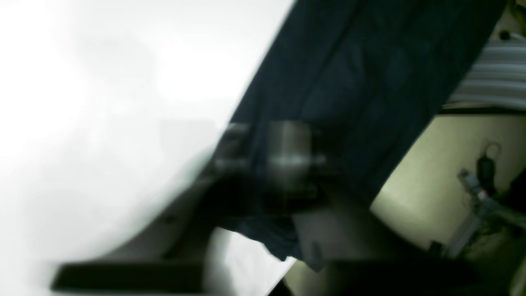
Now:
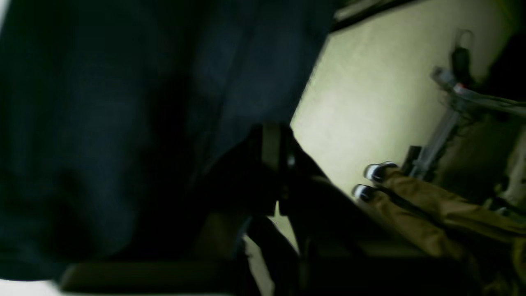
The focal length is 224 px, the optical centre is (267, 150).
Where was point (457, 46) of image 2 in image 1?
[484, 154]
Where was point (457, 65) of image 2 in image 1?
[482, 172]
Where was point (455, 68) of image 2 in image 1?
[480, 175]
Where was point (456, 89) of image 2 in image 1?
[480, 195]
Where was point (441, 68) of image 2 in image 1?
[468, 171]
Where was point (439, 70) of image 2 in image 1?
[466, 172]
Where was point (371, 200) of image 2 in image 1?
hidden
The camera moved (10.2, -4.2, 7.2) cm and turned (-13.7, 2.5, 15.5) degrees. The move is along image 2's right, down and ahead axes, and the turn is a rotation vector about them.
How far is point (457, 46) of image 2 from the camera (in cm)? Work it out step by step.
In image 1: (484, 154)
Lens distortion: small
With the camera's turn undone = (484, 154) rotated by (13.7, -2.5, -15.5) degrees = (463, 43)
Shift in x = 463 − 457 = 6 px, too small to triangulate
Estimated depth ≈ 131.1 cm
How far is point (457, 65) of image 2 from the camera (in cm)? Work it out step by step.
In image 1: (482, 172)
Lens distortion: small
With the camera's turn undone = (482, 172) rotated by (13.7, -2.5, -15.5) degrees = (462, 62)
Shift in x = 462 − 457 = 5 px, too small to triangulate
Estimated depth ≈ 135.0 cm
